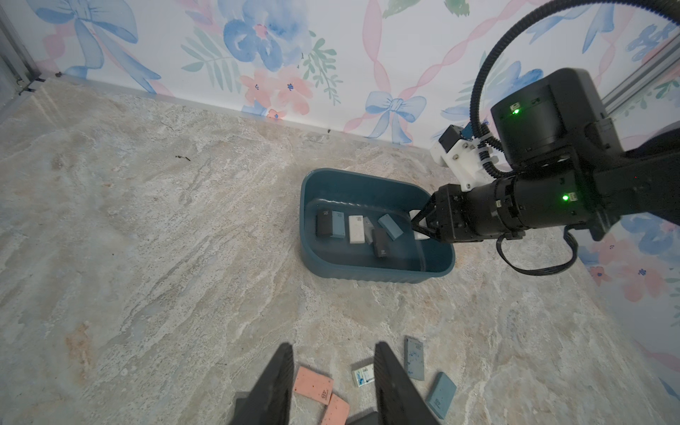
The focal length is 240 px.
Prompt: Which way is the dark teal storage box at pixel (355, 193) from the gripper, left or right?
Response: Right.

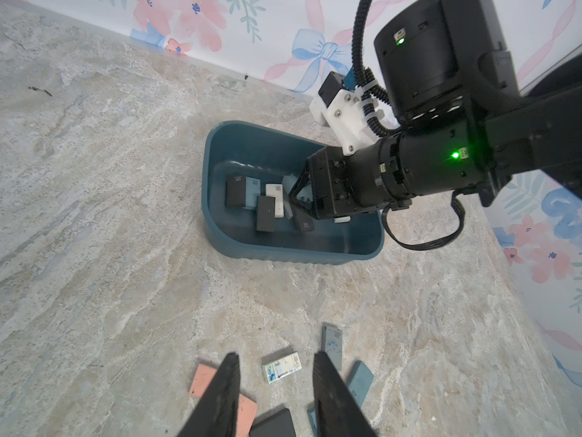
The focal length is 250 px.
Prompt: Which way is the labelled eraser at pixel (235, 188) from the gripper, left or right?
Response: Left.

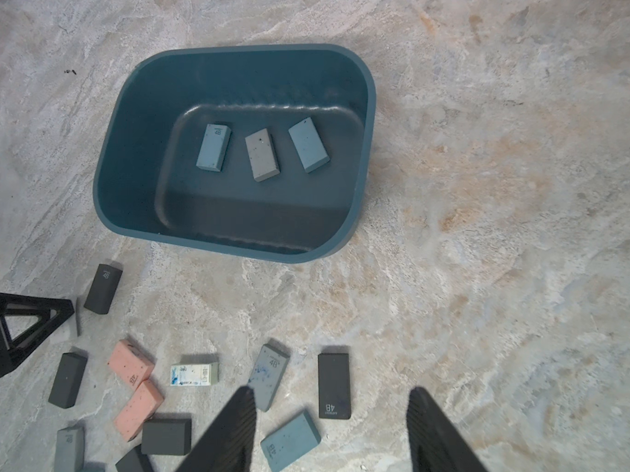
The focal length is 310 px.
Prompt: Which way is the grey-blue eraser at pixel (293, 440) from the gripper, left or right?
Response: Left.

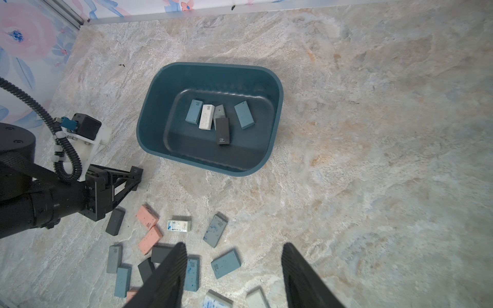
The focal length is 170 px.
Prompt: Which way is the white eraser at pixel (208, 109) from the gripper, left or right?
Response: Left.

